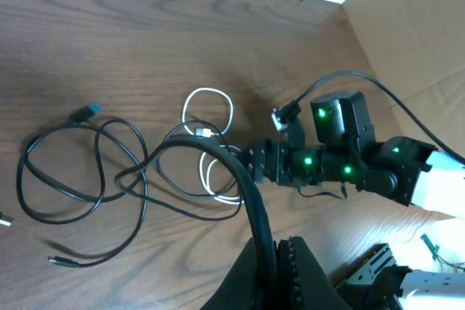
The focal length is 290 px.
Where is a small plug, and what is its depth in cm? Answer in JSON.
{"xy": [86, 112], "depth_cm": 41.1}
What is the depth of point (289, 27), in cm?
78.7
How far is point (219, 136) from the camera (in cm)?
53.2
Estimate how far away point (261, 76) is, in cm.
65.5
